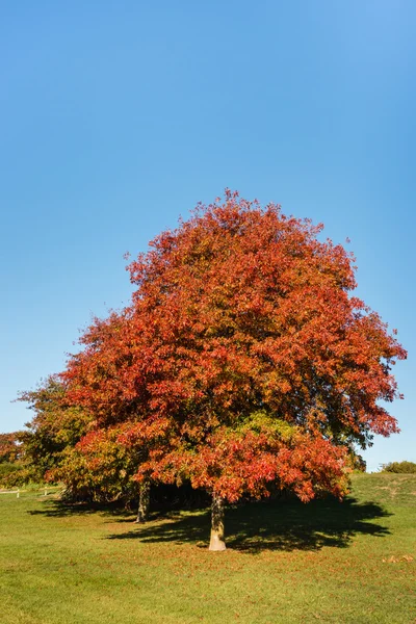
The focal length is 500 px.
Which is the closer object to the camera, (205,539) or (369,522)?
(205,539)

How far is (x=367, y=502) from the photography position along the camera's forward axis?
36.8 metres

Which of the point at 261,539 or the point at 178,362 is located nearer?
the point at 178,362

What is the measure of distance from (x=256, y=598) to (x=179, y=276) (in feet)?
41.6

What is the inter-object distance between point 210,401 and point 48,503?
32.7m

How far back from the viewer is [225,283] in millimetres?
19406

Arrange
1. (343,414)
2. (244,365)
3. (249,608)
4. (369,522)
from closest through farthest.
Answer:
(249,608) → (244,365) → (343,414) → (369,522)

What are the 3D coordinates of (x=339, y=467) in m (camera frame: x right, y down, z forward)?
(4.70, 5.56, 17.80)

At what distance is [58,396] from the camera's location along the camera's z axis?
3756 centimetres

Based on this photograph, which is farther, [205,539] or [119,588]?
[205,539]

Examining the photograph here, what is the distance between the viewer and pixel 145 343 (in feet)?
61.7

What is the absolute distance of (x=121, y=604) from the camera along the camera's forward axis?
12.2 m

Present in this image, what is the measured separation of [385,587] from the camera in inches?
575

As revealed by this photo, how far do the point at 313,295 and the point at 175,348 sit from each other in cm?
596

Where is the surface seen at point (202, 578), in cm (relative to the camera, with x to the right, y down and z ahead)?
(-18, 818, 1527)

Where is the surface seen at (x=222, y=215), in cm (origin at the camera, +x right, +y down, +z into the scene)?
(68, -467, 2419)

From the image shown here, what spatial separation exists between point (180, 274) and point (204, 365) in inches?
212

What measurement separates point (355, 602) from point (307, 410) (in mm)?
8116

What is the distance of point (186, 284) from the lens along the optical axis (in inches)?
814

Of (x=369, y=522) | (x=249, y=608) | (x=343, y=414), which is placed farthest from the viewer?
(x=369, y=522)

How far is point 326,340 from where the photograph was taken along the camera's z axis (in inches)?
719

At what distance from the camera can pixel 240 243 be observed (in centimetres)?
2236

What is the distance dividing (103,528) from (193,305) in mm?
16491
